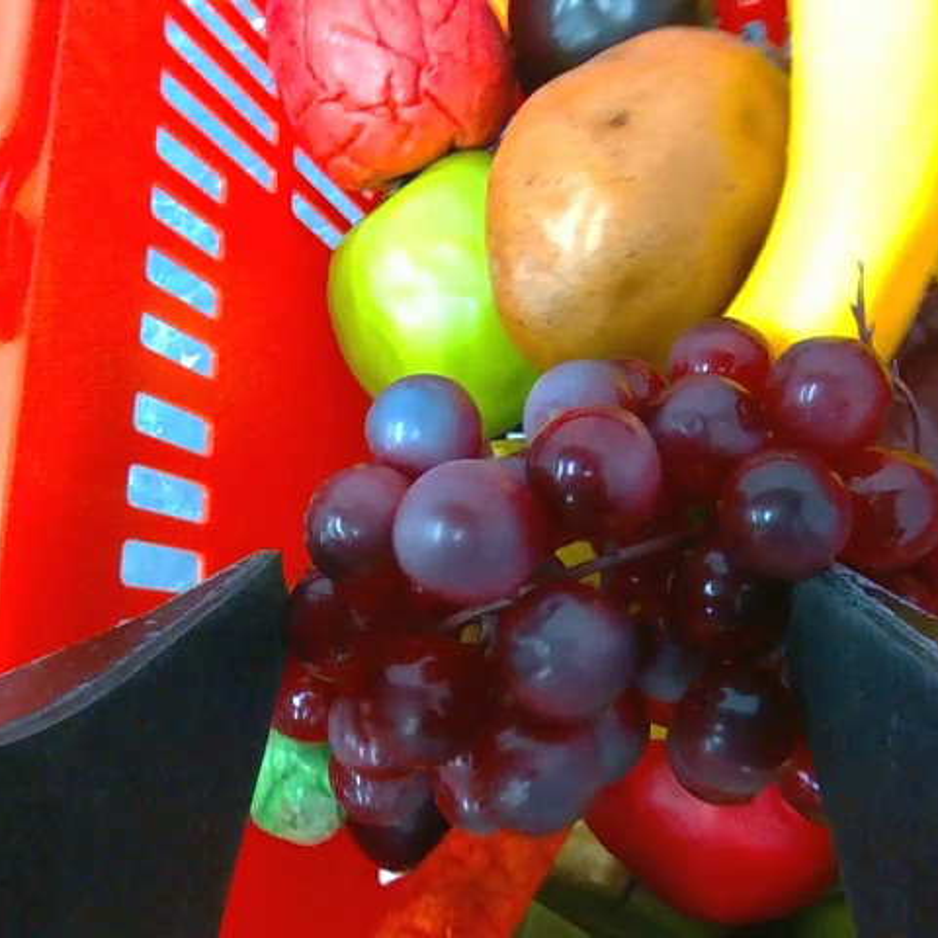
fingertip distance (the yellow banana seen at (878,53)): 4.7 inches
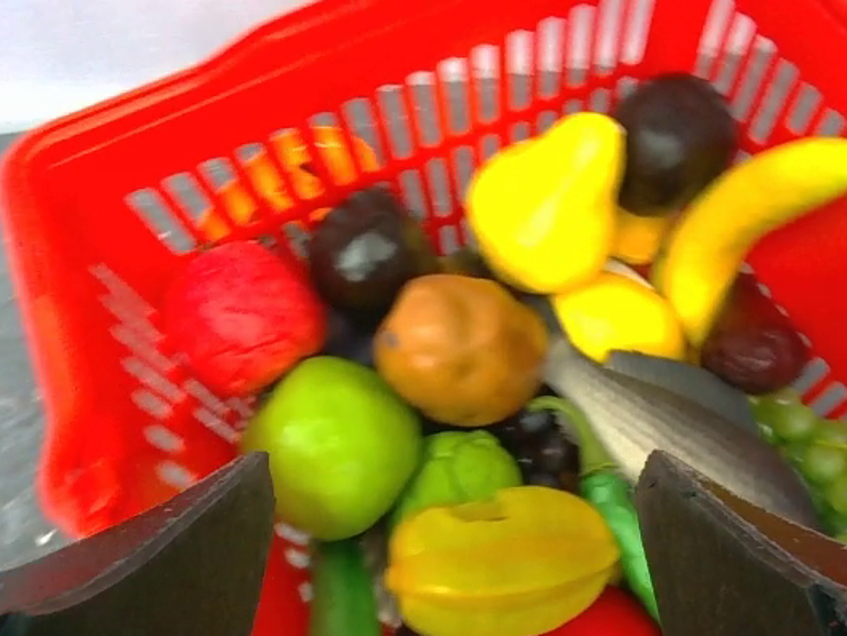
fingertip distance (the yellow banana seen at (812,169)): 8.0 inches
